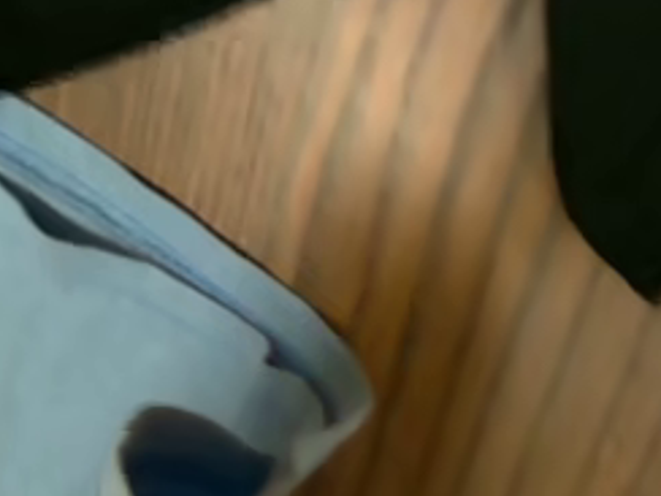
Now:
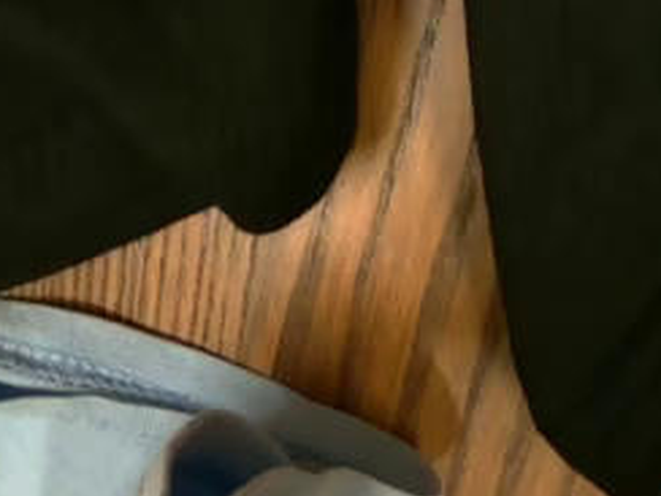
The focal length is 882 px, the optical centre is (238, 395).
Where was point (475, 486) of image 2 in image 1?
[501, 291]
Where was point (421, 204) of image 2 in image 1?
[475, 0]
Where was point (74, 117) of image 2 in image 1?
out of view
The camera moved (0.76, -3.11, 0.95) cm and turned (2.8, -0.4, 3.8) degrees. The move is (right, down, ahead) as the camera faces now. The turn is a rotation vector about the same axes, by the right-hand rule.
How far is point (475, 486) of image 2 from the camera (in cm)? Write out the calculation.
Match in image 1: (501, 291)
Lens distortion: small
With the camera's turn undone = (501, 291) rotated by (-2.8, 0.4, -3.8) degrees = (500, 317)
Disparity in y = 317 − 486 = -169 px
Pixels from centre = 317 − 395 = -78 px
Depth = (focal length × move down − pixels from centre × move ahead) ÷ disparity = (882 × (-3.11) − (-78) × 0.95) ÷ (-169) = (-2743.02 − (-74.1)) ÷ (-169) = -2668.92 ÷ (-169) = 15.8 cm
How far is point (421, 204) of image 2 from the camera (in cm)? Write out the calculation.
Match in image 1: (475, 0)
Lens distortion: small
With the camera's turn undone = (475, 0) rotated by (-2.8, 0.4, -3.8) degrees = (452, 35)
Disparity in y = 35 − 204 = -169 px
Pixels from centre = 35 − 395 = -360 px
Depth = (focal length × move down − pixels from centre × move ahead) ÷ disparity = (882 × (-3.11) − (-360) × 0.95) ÷ (-169) = (-2743.02 − (-342)) ÷ (-169) = -2401.02 ÷ (-169) = 14.2 cm
